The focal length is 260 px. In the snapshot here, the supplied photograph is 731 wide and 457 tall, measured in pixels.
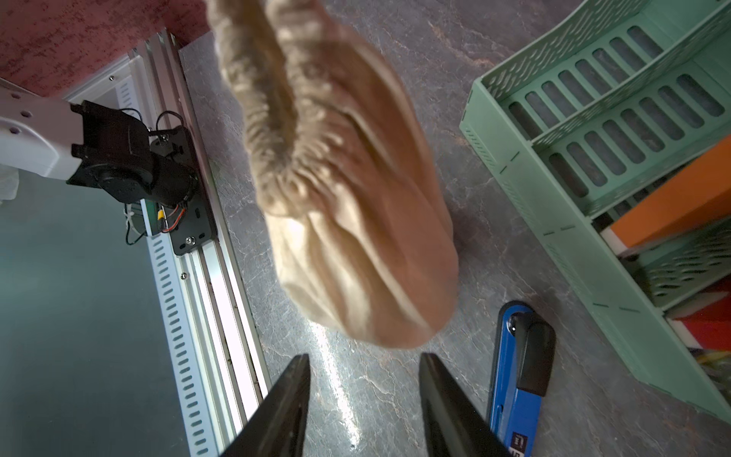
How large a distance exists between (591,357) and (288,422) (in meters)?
0.351

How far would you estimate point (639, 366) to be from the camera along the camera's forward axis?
25.2cm

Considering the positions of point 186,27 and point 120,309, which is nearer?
point 120,309

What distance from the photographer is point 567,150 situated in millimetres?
314

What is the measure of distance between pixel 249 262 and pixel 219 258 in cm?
5.2

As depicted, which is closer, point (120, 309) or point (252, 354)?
point (252, 354)

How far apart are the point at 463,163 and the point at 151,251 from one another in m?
0.490

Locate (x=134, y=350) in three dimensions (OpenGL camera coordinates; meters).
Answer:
(-0.341, -0.179, -0.385)

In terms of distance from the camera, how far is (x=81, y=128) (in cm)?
26.8

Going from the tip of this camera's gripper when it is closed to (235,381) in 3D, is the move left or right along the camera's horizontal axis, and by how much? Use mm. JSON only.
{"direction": "left", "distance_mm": 172}

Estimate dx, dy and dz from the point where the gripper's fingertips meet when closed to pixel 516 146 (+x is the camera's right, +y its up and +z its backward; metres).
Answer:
(0.155, 0.122, -0.161)

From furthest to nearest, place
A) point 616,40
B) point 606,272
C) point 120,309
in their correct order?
point 120,309 → point 616,40 → point 606,272

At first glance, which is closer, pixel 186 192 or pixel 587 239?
pixel 587 239

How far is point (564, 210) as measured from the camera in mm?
237

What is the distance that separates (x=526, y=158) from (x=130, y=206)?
1.892 feet

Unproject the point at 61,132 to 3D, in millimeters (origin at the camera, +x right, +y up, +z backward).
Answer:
(-295, 83, -252)

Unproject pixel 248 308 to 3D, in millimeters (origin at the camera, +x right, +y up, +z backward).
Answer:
(-162, -114, -369)

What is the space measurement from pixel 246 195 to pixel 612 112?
1.631 feet

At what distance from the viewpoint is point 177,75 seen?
0.463 meters

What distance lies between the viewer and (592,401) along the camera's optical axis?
27.1 centimetres

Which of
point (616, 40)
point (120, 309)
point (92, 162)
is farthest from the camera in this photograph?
point (120, 309)

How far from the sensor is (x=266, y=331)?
0.353 metres

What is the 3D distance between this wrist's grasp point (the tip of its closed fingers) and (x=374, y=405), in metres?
0.267

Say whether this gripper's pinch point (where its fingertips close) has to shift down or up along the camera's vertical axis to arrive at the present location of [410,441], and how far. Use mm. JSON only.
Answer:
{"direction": "down", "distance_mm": 186}

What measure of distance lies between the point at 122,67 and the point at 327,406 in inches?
26.20

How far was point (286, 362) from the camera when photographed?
341mm

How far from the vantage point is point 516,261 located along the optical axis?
30.7 centimetres
